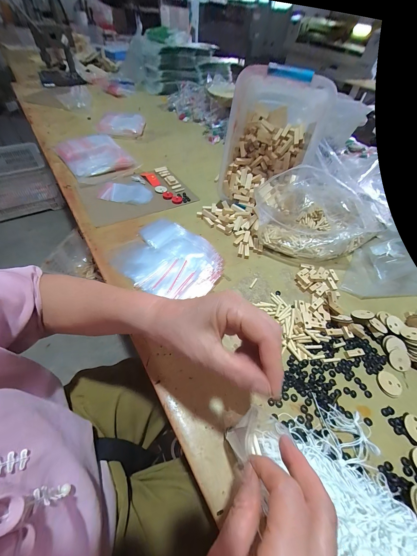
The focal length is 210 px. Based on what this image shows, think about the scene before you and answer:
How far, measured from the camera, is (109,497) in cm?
31.7

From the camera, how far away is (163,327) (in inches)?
7.51

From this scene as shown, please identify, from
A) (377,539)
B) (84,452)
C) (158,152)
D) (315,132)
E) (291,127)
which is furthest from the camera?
(158,152)

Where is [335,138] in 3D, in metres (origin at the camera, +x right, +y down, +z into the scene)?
(0.434, -0.477, 0.723)

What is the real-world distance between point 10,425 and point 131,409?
0.222 metres

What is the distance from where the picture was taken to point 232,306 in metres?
0.175

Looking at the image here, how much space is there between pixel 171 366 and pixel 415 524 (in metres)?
0.317

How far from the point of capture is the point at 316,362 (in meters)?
0.346

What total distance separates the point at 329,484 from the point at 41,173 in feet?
6.988

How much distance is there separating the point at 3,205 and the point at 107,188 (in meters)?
1.459

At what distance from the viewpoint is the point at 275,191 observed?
0.547 metres

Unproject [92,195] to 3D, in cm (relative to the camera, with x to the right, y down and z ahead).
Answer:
(-31.1, -22.1, 56.5)

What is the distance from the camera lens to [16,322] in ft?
0.819

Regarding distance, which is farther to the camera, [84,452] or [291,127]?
[291,127]

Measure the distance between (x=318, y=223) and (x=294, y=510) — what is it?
1.866 feet

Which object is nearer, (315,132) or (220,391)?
(220,391)

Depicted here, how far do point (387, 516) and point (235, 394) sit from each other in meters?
0.194

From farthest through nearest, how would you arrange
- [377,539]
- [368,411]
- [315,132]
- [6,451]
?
[315,132] → [368,411] → [377,539] → [6,451]

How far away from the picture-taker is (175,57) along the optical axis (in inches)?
72.67

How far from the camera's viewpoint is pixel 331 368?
1.124ft

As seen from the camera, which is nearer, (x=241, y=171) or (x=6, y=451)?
(x=6, y=451)

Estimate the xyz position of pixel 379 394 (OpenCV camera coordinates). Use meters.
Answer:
(0.263, 0.179, 0.324)

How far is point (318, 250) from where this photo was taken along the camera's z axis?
49.3cm
